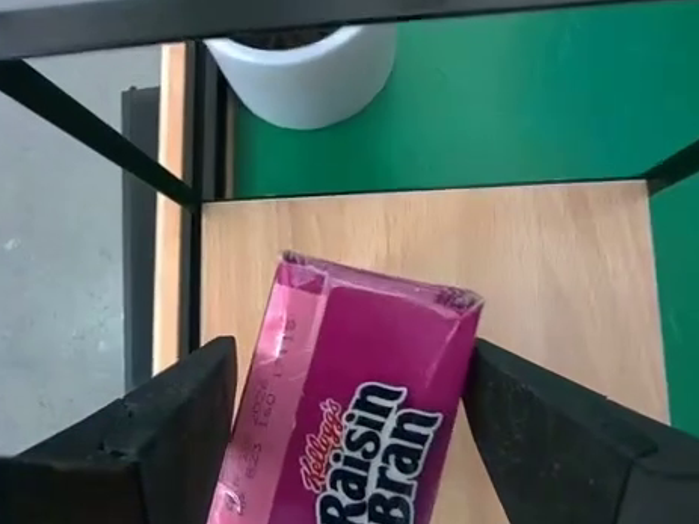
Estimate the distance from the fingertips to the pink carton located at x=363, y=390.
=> Approximately 2 cm.
